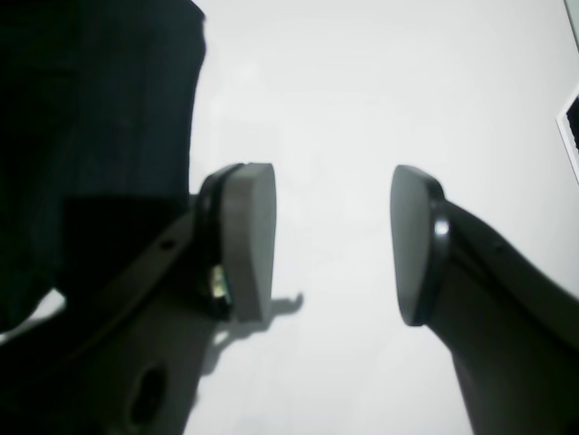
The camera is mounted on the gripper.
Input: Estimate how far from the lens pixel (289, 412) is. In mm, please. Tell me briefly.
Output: The estimated depth of pixel (289, 412) from the camera is 330 mm.
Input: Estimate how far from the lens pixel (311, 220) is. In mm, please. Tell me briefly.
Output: The estimated depth of pixel (311, 220) from the camera is 305 mm.
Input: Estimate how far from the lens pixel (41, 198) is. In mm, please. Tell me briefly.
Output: The estimated depth of pixel (41, 198) from the camera is 211 mm.
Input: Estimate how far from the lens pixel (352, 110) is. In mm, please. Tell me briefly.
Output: The estimated depth of pixel (352, 110) from the camera is 302 mm.
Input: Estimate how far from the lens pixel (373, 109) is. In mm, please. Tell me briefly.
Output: The estimated depth of pixel (373, 109) from the camera is 311 mm.
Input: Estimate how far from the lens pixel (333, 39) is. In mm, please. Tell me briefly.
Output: The estimated depth of pixel (333, 39) from the camera is 283 mm.
